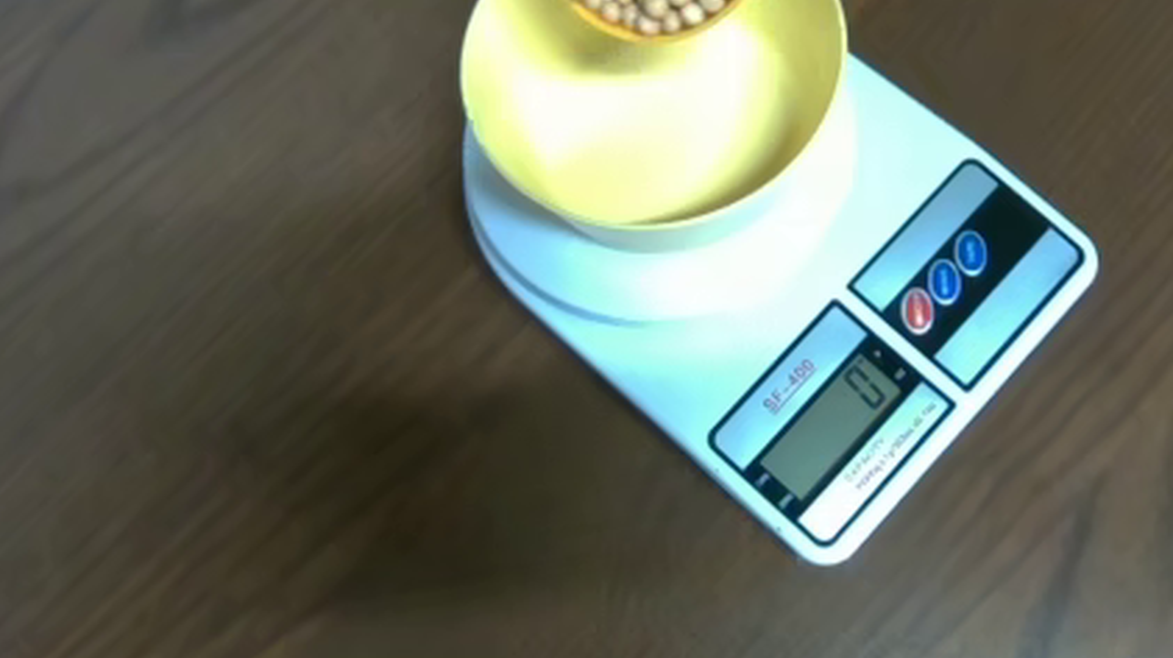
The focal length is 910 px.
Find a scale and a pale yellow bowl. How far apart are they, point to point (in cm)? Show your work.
Scale: pixel (812, 341), depth ≈ 31.3 cm
Pale yellow bowl: pixel (645, 132), depth ≈ 31.1 cm
Gap across the image ≈ 9.2 cm
Depth gap = 31.3 − 31.1 = 0.2 cm
Total distance = √(gap across the image² + depth gap²) = √(9.2² + 0.2²) = 9.2 cm
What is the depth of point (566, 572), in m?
0.322
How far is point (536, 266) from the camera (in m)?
0.314
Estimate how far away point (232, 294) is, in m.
0.364
